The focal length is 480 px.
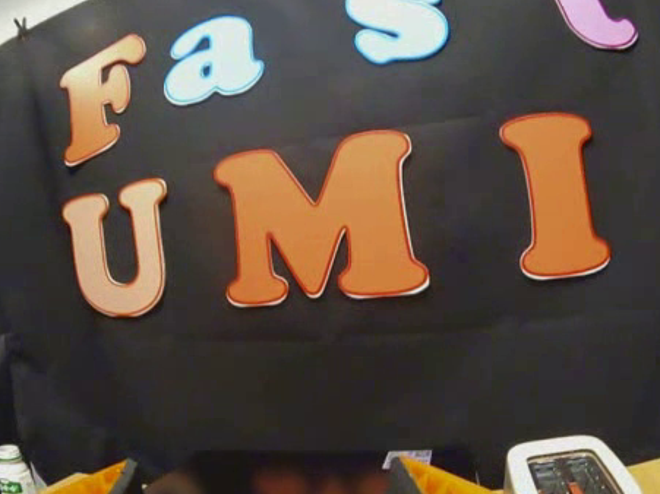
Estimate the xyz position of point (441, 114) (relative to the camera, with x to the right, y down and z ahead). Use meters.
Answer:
(0.191, -0.255, 0.765)

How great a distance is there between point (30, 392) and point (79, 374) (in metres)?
0.185

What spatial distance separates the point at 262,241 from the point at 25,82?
90.3cm

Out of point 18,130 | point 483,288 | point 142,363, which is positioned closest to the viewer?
point 483,288

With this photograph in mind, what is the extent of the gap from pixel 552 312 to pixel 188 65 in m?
0.871

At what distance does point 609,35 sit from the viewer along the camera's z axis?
70.9 centimetres

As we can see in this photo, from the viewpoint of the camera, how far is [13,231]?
98.1cm

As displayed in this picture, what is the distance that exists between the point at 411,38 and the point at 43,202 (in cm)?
89.0

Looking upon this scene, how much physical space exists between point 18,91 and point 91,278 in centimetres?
68.7

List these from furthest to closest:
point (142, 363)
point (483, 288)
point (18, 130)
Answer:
point (18, 130)
point (142, 363)
point (483, 288)

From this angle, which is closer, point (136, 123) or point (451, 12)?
point (451, 12)

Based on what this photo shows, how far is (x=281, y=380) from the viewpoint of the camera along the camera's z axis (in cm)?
78.2

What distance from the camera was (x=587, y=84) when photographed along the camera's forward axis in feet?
2.329

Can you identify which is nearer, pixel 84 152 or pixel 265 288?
pixel 265 288

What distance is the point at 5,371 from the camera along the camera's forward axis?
90.6cm

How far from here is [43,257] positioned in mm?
949

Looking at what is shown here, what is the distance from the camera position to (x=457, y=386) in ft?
2.323

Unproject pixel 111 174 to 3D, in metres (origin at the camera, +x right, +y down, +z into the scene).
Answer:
(-0.454, -0.181, 0.925)

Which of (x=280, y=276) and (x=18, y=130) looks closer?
(x=280, y=276)

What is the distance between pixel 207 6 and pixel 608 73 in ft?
2.753

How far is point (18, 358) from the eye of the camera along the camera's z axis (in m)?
0.938

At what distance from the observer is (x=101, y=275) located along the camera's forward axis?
90.2 cm

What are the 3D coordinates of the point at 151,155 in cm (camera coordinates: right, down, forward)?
(-35.4, -21.6, 90.2)
